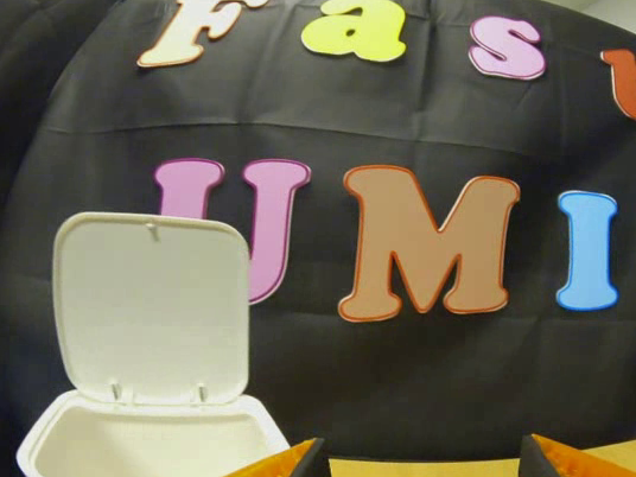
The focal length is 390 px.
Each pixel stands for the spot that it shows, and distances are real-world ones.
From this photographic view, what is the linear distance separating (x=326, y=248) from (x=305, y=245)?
3.8 centimetres

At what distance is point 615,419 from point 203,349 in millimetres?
804

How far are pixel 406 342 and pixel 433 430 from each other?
22.1cm

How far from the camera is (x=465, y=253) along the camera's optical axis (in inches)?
25.07

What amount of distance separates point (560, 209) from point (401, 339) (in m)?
0.427

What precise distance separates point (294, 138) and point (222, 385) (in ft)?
1.662

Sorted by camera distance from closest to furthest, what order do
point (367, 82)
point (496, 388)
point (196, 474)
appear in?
point (196, 474) < point (496, 388) < point (367, 82)

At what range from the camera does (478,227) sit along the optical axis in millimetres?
637

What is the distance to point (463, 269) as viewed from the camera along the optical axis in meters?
0.636

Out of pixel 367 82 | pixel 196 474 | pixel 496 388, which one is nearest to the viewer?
pixel 196 474

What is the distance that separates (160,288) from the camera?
32.2cm

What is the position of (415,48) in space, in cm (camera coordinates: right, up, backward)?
(17.9, 47.5, -70.3)

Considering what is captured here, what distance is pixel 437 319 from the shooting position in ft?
2.100

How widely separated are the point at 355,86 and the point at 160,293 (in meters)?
0.584

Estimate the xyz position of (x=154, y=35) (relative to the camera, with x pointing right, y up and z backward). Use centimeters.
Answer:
(-45.8, 56.8, -75.1)

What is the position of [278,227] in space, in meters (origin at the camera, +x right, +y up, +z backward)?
(-0.072, 0.023, -0.665)

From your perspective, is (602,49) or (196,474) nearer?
(196,474)

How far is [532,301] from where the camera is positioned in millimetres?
621

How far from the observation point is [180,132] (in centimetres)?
70.1

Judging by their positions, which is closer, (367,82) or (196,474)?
(196,474)

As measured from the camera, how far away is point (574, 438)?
0.550 meters

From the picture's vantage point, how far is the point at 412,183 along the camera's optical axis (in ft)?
2.142

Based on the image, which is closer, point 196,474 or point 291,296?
point 196,474
